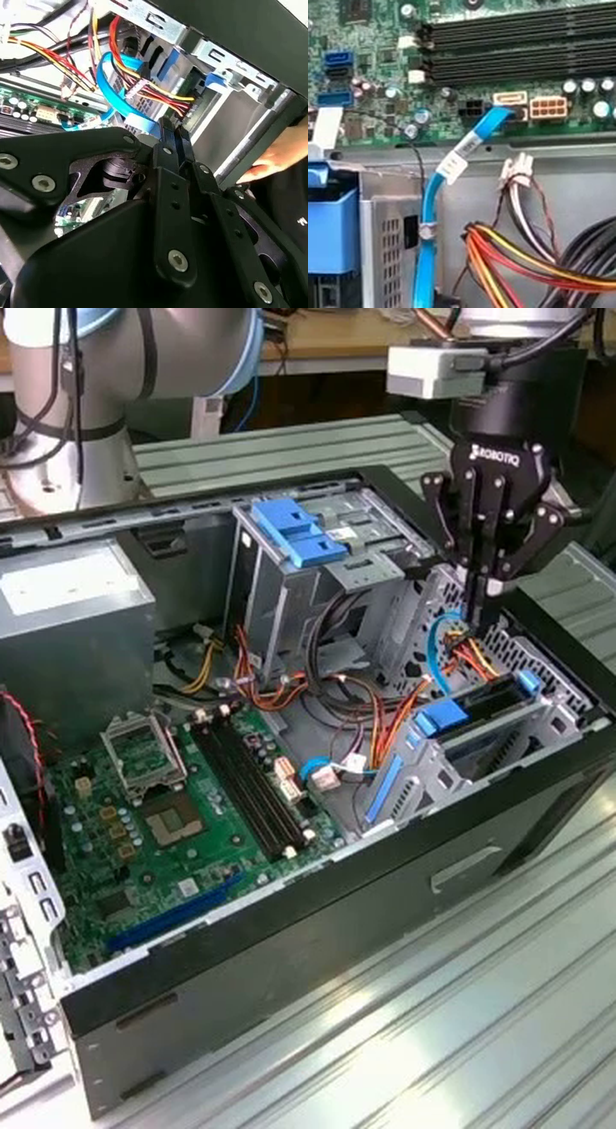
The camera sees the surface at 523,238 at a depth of 31.1 cm.
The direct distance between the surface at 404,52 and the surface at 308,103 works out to 6.9 cm.
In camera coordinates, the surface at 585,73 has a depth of 32.5 cm.
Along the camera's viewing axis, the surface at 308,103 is 35.5 cm out.
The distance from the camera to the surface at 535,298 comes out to 33.6 cm.
